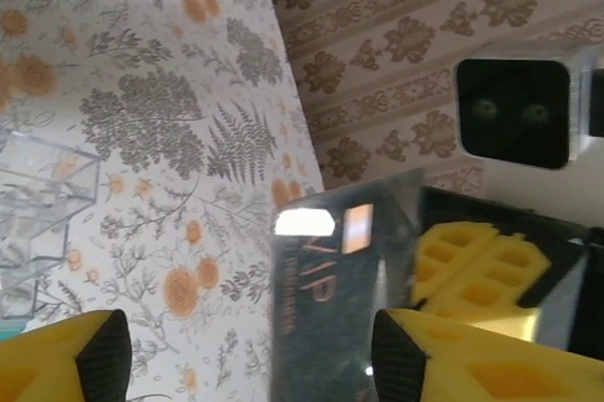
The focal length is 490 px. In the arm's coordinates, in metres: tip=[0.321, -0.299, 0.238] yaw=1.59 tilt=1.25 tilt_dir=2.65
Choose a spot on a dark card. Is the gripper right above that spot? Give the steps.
Dark card: at (341, 327)
Going straight down, the gripper lands: left of the picture
Offset right in the picture ≈ 0.033 m
Offset up in the picture ≈ 0.004 m
Picture right, in the arm's axes = (cos(yaw), sin(yaw)) = (cos(1.59), sin(1.59)) = (-0.019, 1.000)
Picture up, in the arm's axes = (-sin(yaw), cos(yaw)) = (-1.000, -0.019)
Move = offset right × picture right + offset up × picture up = 0.033 × (-0.019, 1.000) + 0.004 × (-1.000, -0.019) = (-0.005, 0.033) m
Target = tip + move = (0.321, -0.299) + (-0.005, 0.033) = (0.316, -0.266) m
Length of the move = √((-0.005)² + 0.033²) = 0.033 m
Lined up (within 0.02 m)? 0.033 ≥ 0.02, so no
